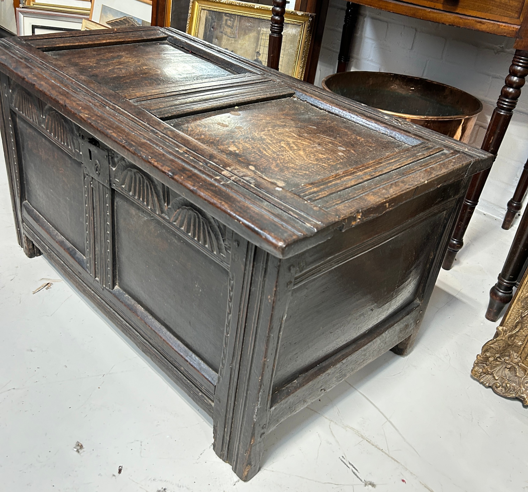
How wide is the stile leg at (248, 355) where the fingers would close on it? Report lengths in meters. A rough figure will do. 0.1 m
Could you estimate how far the iron lock plate is from the camera? Report lengths in meters. A rough figure will do. 1.8 m
Give the depth of the copper pot relative to the camera. Report lengths in meters. A rough figure will do. 2.7 m
Do you think the iron lock plate or the copper pot is bigger in real life? the copper pot
